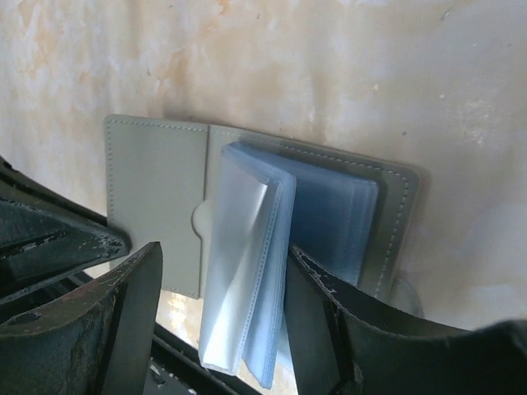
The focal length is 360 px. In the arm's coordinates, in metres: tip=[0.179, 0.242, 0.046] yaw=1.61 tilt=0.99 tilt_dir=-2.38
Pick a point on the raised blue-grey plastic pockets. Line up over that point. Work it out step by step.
Raised blue-grey plastic pockets: pixel (251, 247)
Spot straight below the gripper: (226, 247)
Offset right in the image ≈ 0.015 m
Offset up in the image ≈ 0.003 m
Image right, in the arm's axes = (cos(yaw), sin(yaw)) = (cos(1.61), sin(1.61)) = (-0.039, 0.999)
Image up, in the arm's axes = (-sin(yaw), cos(yaw)) = (-0.999, -0.039)
Move = offset right * image right + offset up * image up = 0.015 * (-0.039, 0.999) + 0.003 * (-0.999, -0.039) = (-0.004, 0.015) m
New position = tip + move = (0.179, 0.242) + (-0.004, 0.015) = (0.175, 0.257) m
Length of the move = sqrt((-0.004)^2 + 0.015^2) = 0.016 m
Lined up already (within 0.02 m)? 0.016 < 0.02, so yes
